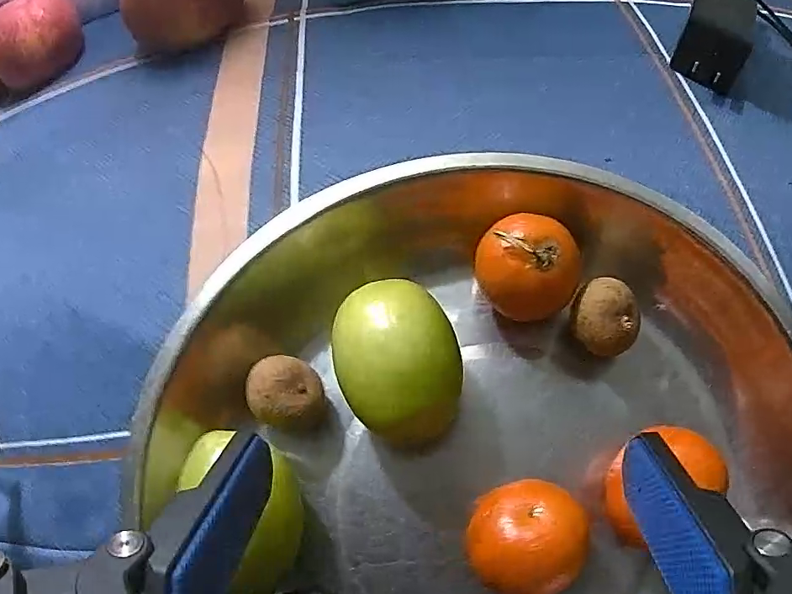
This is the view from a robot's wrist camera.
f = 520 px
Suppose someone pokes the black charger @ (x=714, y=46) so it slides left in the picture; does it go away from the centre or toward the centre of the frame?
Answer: toward the centre
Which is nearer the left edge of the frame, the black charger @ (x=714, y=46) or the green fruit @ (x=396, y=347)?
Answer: the green fruit
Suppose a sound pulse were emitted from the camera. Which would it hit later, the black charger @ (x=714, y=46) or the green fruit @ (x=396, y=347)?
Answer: the black charger
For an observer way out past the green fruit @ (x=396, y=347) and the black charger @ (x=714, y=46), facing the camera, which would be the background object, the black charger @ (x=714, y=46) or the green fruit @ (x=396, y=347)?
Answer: the green fruit
